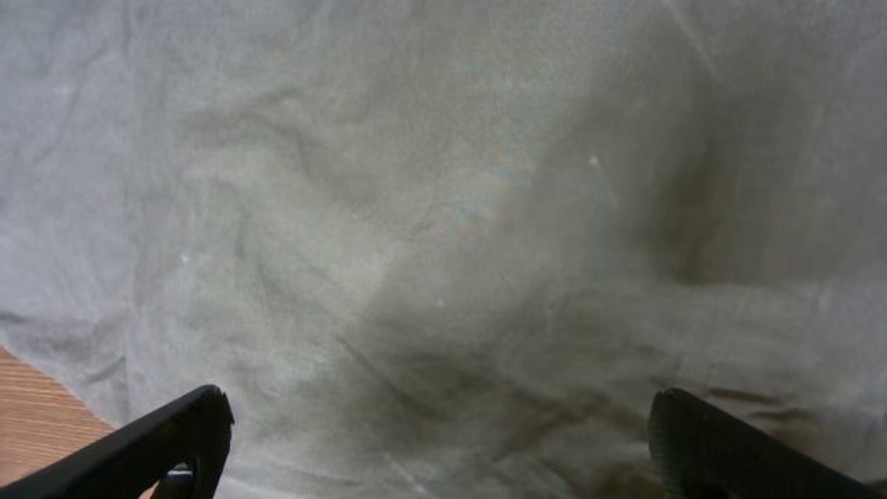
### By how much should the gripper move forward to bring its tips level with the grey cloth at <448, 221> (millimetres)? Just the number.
81

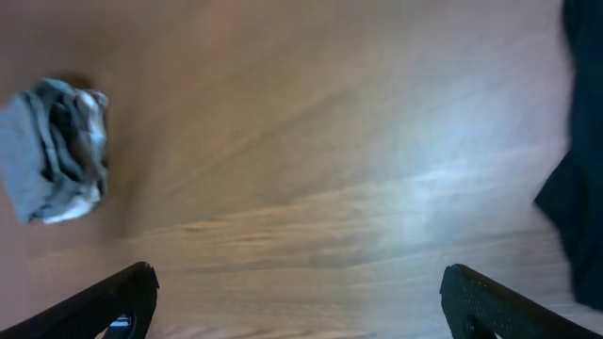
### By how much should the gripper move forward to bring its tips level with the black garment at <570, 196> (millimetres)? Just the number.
150

